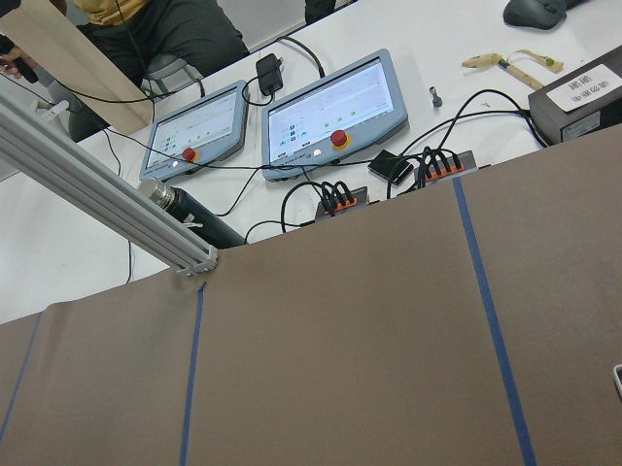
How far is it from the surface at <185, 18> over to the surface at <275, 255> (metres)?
approximately 1.00 metres

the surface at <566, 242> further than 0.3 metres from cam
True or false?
true

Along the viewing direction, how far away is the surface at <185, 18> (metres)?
approximately 1.33 metres

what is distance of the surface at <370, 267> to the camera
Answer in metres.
approximately 0.57 metres

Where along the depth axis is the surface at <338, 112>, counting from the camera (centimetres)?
approximately 86 centimetres

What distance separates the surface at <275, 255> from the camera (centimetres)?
approximately 65 centimetres

